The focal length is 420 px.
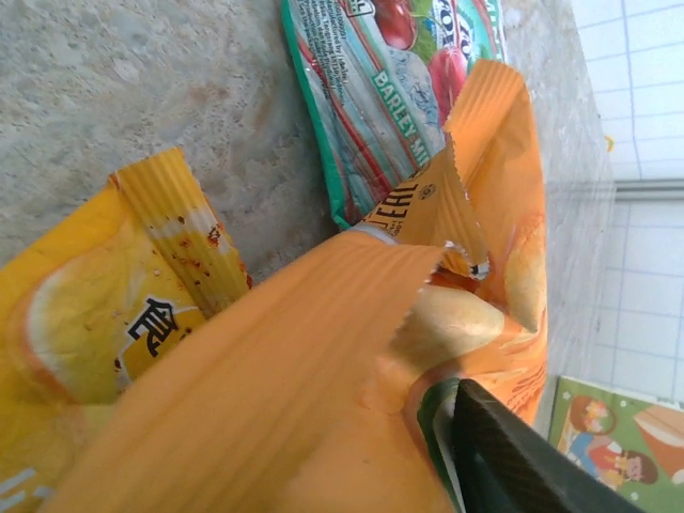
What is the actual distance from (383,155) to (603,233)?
68.0 cm

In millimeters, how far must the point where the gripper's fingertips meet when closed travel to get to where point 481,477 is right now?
33

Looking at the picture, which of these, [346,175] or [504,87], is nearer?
[504,87]

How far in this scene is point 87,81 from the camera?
9.2 centimetres

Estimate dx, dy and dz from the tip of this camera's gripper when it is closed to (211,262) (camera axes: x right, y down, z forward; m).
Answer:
(-0.033, -0.032, 0.008)

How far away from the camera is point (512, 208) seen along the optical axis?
0.324 ft

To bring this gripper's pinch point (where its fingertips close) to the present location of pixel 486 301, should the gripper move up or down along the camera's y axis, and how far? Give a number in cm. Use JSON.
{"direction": "up", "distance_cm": 2.3}

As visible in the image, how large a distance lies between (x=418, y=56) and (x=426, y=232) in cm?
7.1

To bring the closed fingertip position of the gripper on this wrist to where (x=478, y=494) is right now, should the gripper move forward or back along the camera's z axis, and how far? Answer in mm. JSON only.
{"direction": "back", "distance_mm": 19}

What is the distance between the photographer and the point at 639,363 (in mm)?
735

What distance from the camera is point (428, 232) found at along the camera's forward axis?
3.84 inches

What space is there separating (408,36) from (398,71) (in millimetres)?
12

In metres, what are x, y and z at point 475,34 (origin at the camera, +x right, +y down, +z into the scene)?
(0.052, -0.086, 0.160)

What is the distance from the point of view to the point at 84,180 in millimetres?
94

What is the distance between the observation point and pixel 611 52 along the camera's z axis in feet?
1.63

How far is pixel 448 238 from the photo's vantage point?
0.09 meters

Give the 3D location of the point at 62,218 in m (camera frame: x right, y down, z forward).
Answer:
(-0.061, -0.009, 0.091)

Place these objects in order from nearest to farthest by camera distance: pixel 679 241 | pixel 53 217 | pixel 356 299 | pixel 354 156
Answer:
1. pixel 356 299
2. pixel 53 217
3. pixel 354 156
4. pixel 679 241

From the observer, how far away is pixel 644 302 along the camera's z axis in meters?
0.75

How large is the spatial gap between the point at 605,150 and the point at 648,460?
1.434 ft

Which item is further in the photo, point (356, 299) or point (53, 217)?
point (53, 217)

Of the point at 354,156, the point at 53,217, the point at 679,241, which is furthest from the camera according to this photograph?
the point at 679,241

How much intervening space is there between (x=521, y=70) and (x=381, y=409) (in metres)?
0.32

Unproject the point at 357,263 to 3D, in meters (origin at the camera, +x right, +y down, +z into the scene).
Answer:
(0.003, 0.001, 0.074)

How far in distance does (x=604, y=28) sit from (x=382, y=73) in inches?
19.09

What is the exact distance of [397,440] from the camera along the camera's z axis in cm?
7.5

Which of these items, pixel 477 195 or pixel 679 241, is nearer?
pixel 477 195
